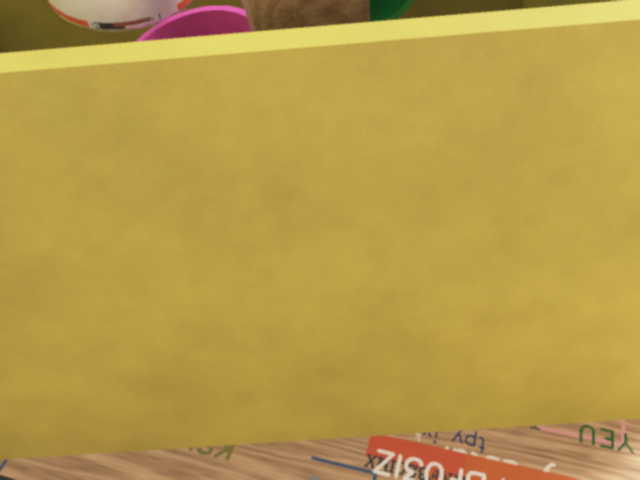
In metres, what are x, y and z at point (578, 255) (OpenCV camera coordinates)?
(0.093, 0.006, 0.241)

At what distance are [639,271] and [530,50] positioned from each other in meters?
0.11

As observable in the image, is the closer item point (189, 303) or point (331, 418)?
point (189, 303)

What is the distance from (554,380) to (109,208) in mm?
207

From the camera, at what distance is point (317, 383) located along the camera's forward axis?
29.8 centimetres

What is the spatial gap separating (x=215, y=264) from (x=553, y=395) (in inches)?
6.91

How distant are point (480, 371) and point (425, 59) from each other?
6.39 inches

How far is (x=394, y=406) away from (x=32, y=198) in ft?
0.61

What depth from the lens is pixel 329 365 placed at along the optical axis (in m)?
0.29

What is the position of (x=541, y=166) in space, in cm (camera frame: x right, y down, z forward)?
(6.9, -2.3, 20.9)

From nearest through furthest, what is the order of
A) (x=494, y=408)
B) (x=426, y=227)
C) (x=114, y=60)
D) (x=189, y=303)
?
(x=114, y=60) < (x=426, y=227) < (x=189, y=303) < (x=494, y=408)

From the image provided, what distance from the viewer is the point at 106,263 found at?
0.774 feet

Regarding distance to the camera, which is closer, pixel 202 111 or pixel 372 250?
pixel 202 111

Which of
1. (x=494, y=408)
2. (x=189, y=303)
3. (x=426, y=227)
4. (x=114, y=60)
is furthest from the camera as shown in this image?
(x=494, y=408)

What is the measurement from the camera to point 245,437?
0.33 m

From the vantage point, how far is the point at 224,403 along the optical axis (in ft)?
1.01

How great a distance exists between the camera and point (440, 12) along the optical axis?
0.48m

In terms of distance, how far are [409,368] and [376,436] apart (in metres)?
0.06

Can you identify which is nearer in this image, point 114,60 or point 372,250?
point 114,60

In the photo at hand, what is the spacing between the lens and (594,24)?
17.4 cm

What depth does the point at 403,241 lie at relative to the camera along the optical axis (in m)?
0.23

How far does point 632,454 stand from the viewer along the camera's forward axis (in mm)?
320

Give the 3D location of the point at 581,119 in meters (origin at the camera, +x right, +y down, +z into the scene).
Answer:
(0.077, -0.035, 0.196)
